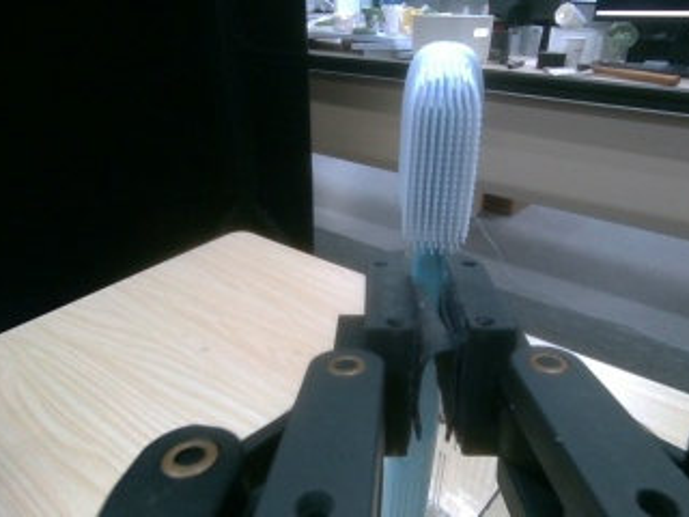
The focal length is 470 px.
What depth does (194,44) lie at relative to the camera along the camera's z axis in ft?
3.94

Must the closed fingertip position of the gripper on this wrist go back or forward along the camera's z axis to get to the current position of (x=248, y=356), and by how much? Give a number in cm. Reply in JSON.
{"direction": "forward", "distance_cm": 33.7}

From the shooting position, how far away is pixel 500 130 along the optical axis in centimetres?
142.2

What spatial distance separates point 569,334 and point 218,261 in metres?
1.14

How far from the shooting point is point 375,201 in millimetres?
2248

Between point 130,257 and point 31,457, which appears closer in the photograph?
point 31,457

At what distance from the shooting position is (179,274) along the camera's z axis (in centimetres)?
58.0

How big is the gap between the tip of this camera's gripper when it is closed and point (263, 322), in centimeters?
40.2

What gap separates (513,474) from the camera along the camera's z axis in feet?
0.23

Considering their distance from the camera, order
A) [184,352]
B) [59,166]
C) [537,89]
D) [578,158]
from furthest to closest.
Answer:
[578,158] → [59,166] → [537,89] → [184,352]

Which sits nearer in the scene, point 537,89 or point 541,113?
point 537,89

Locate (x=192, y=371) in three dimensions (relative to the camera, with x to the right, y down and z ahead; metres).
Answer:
(-0.136, 0.102, 0.434)

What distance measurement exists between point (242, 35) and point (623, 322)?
138.4 centimetres

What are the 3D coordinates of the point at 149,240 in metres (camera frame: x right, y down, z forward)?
(-0.507, -0.048, 1.262)

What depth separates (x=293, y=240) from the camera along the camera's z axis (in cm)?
148.6

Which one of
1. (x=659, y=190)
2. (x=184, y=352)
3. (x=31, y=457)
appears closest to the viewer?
(x=31, y=457)

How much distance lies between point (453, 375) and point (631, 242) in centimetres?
209.4

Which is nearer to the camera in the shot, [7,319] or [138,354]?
[138,354]

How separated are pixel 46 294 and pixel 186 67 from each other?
629mm

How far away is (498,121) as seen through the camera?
1415mm

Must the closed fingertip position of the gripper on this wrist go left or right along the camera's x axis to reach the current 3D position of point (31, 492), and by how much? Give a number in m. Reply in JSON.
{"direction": "left", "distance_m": 0.232}

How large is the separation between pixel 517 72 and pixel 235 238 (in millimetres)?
661

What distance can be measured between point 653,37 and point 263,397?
71.02 inches

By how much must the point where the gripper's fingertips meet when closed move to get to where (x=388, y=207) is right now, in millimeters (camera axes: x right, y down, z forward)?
(192, -242, 2065)

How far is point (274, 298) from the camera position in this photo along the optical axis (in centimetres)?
53.2

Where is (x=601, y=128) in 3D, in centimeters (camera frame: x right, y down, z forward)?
(71.0, -36.0, 123.8)

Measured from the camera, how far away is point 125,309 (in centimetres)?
52.1
